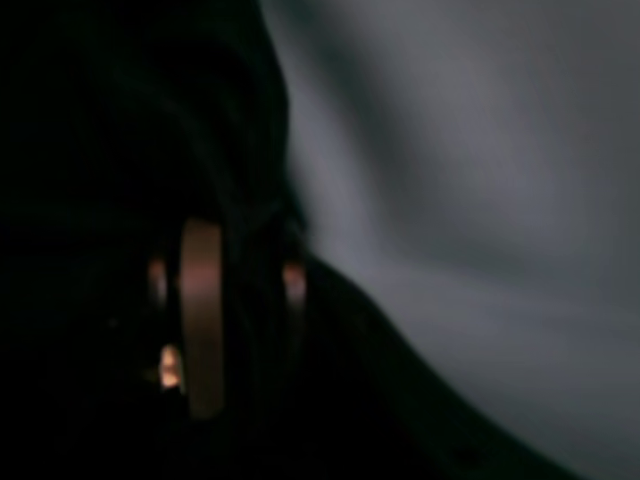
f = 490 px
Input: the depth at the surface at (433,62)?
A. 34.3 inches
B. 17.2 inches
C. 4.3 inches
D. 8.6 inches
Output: C. 4.3 inches
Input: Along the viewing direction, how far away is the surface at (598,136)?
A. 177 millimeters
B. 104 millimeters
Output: B. 104 millimeters
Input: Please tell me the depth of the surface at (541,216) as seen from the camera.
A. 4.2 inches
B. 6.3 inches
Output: A. 4.2 inches
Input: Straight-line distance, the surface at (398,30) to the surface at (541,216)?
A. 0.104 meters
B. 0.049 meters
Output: B. 0.049 meters
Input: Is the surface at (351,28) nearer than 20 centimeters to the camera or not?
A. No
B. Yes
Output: B. Yes
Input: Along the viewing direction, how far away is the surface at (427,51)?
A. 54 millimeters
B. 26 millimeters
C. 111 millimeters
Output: C. 111 millimeters
